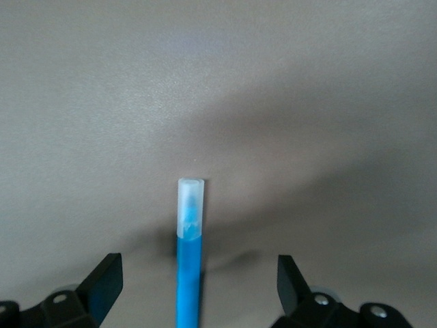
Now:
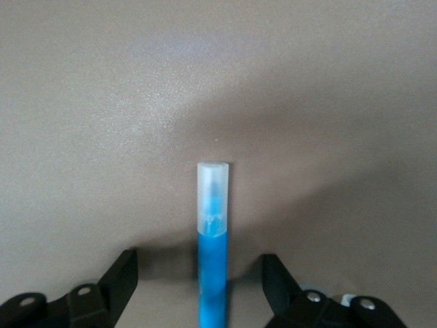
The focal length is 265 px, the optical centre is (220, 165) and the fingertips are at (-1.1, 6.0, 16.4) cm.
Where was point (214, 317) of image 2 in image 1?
[188, 301]
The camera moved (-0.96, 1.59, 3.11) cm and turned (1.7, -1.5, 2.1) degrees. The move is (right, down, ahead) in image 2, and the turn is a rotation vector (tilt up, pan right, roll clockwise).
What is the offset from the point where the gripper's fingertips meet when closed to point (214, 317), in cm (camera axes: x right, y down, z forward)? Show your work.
Match in image 1: (188, 301)
Lens distortion: small
Without the rotation = (188, 301) rotated by (-1.7, 1.5, -2.1) degrees = (200, 312)
Disparity in x = 200 - 214 = -14 px
Pixels from centre = 200 - 220 = -20 px
Depth = (focal length * move right - pixels from centre * move ahead) / disparity = (265 * (-0.96) - (-20) * 3.11) / (-14) = (-254.4 - (-62.2)) / (-14) = -192.2 / (-14) = 13.7 cm
Right of the camera = (x - centre x) * depth / focal length = (214 - 220) * 13.7 / 265 = -0.3 cm
Down from the camera = (y - centre y) * depth / focal length = (317 - 165) * 13.7 / 265 = 7.9 cm
From the fingertips = (right, down, depth) - fingertips = (-0.3, 7.9, 13.7) - (-1.1, 6.0, 16.4) = (0.8, 1.9, -2.7) cm
Between the fingers? maybe
